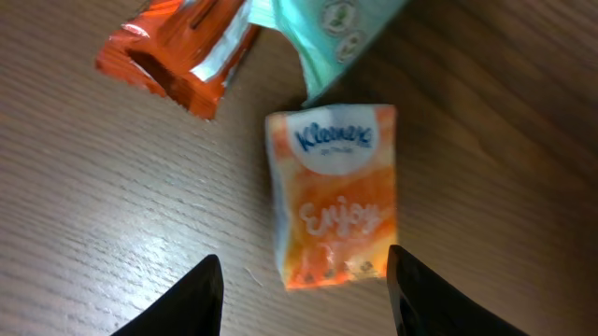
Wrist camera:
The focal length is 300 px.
A tool is carried from the orange-and-white Kleenex tissue pack straight over to the orange-red snack wrapper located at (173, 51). Does it head right or left in the picture? Answer: left
If you nudge a selection box from the orange-and-white Kleenex tissue pack to the orange-red snack wrapper on this image using arrow keys, do you press left or right? Answer: left
